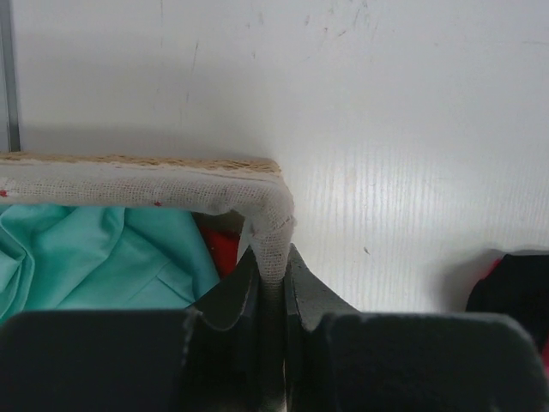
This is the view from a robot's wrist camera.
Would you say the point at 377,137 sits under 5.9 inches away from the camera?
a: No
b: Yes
a: No
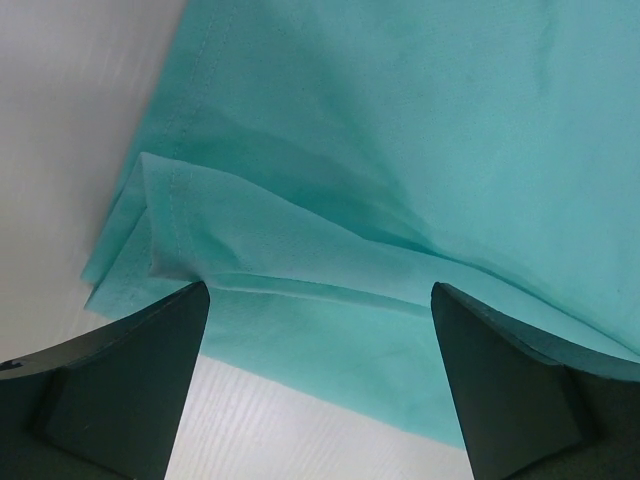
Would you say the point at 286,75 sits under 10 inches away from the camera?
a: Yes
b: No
a: Yes
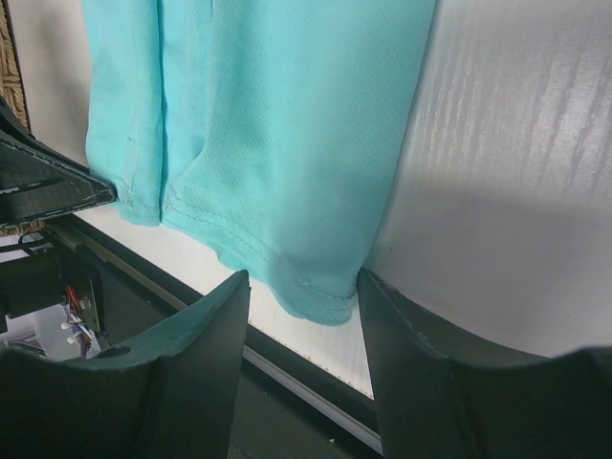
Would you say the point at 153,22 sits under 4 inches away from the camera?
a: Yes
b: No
b: No
